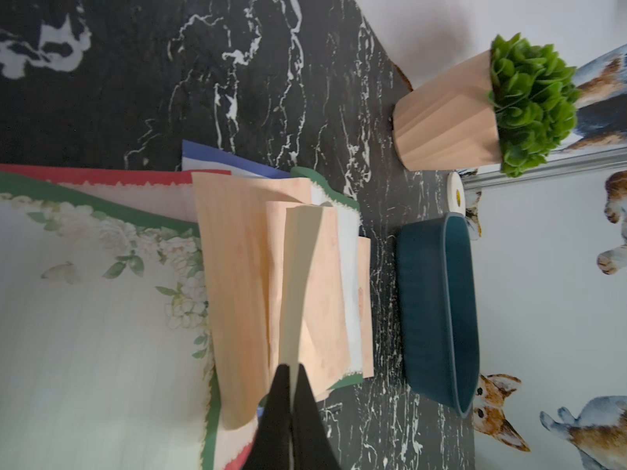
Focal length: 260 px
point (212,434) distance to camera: 0.139 m
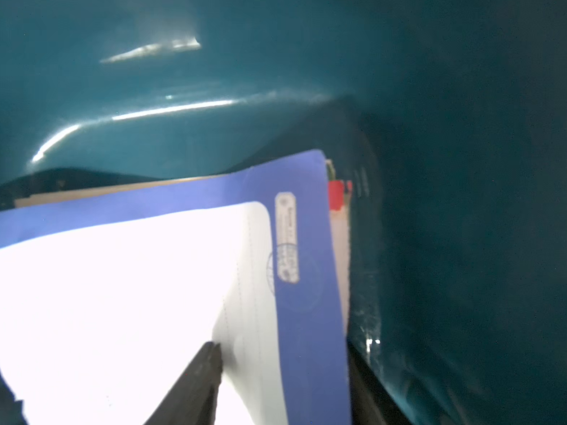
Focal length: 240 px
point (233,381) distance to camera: 0.078 m
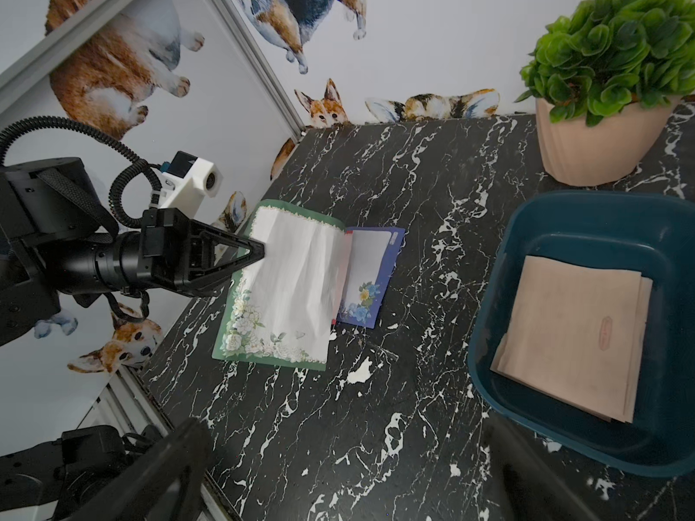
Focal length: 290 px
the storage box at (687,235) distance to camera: 0.279 m
